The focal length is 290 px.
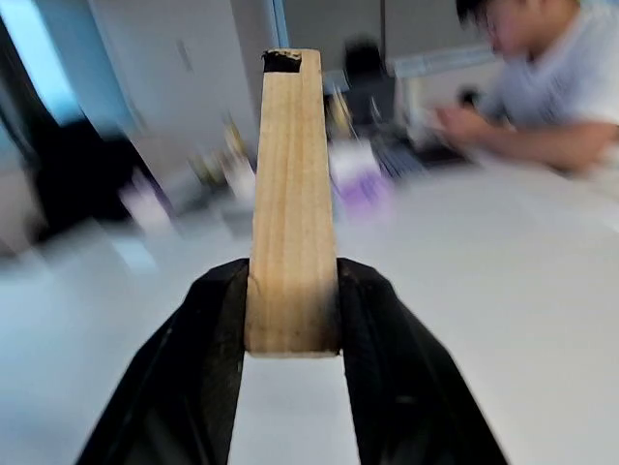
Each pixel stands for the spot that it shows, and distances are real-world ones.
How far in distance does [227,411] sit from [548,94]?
0.94 metres

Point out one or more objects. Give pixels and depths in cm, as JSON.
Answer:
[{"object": "short crossbar", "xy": [291, 174], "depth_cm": 11.4}]

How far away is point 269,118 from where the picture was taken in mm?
130

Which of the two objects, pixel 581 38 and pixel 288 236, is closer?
pixel 288 236

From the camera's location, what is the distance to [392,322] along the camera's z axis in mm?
63

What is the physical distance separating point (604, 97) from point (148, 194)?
1044 millimetres

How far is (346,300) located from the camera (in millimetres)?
80

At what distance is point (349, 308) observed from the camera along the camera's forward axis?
7.7 cm

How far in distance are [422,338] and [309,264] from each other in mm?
42

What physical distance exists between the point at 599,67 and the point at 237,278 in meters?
0.85

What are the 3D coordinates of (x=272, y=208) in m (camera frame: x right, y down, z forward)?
(-0.011, -0.015, 0.106)

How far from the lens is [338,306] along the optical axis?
8.7 cm

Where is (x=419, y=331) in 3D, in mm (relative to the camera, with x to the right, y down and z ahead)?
(25, 17, 62)

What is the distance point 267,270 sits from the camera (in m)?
0.09

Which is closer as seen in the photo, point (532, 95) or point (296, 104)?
point (296, 104)

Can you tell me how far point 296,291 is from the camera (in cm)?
8.9

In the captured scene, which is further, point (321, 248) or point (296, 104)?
point (296, 104)

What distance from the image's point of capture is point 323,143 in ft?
0.40
